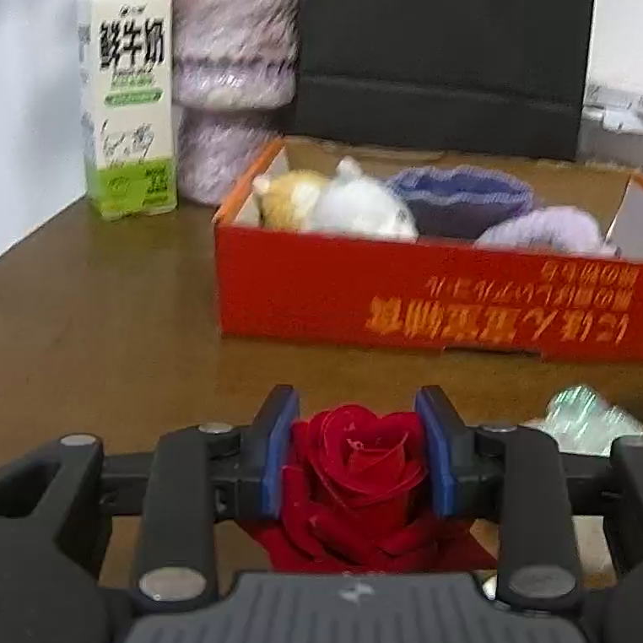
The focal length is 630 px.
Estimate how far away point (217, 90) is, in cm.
53.4
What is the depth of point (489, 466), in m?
0.104
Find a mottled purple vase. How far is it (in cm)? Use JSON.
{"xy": [237, 0], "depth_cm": 50.9}
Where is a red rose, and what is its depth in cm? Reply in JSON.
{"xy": [354, 472], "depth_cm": 12.1}
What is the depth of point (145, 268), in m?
0.446
